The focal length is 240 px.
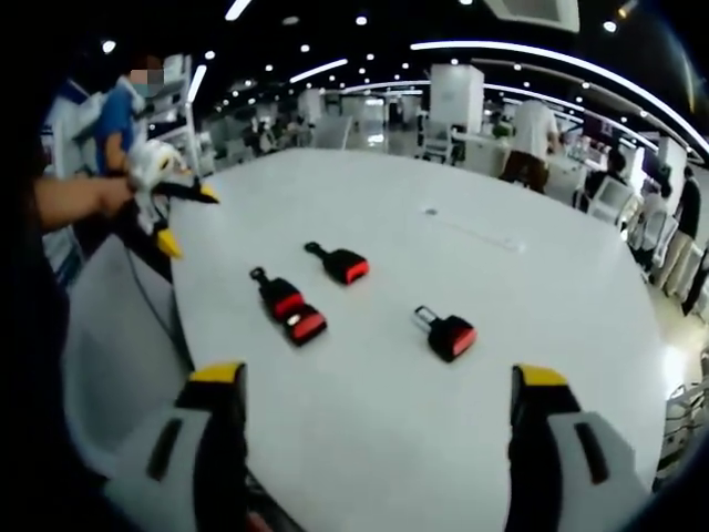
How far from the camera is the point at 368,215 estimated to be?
1.953ft

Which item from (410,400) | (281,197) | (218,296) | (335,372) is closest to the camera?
(410,400)

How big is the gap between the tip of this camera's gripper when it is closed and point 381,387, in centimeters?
13.9

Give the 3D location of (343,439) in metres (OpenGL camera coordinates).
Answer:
(-0.021, -0.176, -0.193)

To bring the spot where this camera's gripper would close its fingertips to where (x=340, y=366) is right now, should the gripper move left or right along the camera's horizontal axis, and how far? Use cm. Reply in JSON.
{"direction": "left", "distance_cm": 3.3}

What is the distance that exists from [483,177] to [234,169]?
1602 millimetres

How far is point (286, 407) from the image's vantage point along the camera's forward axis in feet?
0.723

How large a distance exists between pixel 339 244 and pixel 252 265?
18.7cm

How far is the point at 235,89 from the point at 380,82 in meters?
3.734

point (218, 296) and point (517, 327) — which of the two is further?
point (218, 296)

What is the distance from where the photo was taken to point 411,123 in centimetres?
443.0

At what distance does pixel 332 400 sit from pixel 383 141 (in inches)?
204.46

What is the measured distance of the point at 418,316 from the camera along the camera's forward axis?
322 millimetres

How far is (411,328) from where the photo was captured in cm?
30.8

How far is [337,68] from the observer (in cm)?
456.5

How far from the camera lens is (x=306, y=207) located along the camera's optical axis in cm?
65.6

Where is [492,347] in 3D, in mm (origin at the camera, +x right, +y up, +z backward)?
(173, -108, -271)

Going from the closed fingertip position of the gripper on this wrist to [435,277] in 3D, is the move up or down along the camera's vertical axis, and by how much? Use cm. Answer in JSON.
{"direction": "up", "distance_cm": 4.5}

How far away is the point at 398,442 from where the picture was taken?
188 millimetres

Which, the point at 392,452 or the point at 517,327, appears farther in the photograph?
the point at 517,327

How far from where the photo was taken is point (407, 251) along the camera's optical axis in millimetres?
459

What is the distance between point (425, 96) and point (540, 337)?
17.760 feet

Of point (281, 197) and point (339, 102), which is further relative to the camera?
point (339, 102)

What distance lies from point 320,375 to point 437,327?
0.155 m

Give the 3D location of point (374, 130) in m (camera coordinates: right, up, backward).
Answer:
(0.232, 3.107, -4.649)

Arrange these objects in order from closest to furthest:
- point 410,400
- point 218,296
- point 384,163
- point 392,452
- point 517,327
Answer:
point 392,452, point 410,400, point 517,327, point 218,296, point 384,163

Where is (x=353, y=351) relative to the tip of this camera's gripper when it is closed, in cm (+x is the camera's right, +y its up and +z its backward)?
(-1.8, -4.4, -15.8)
